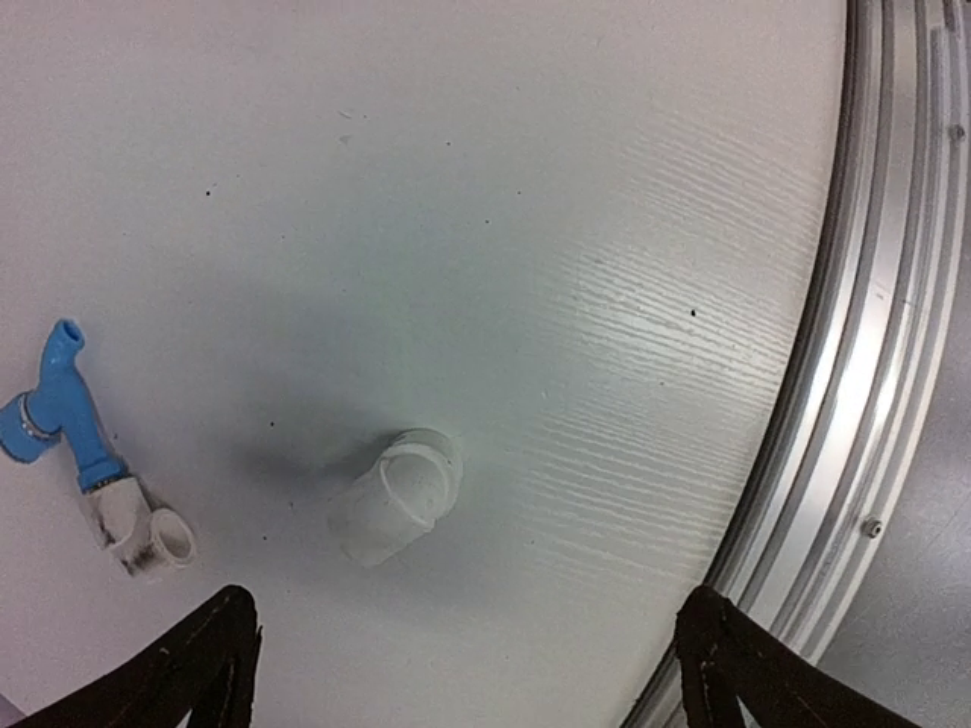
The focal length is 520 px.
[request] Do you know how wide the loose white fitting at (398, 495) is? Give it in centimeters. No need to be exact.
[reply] 3 centimeters.
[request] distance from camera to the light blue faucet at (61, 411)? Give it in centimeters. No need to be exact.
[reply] 22 centimeters.
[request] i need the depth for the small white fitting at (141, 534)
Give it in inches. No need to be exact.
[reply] 8 inches.
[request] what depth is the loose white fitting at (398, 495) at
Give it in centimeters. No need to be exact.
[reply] 18 centimeters.
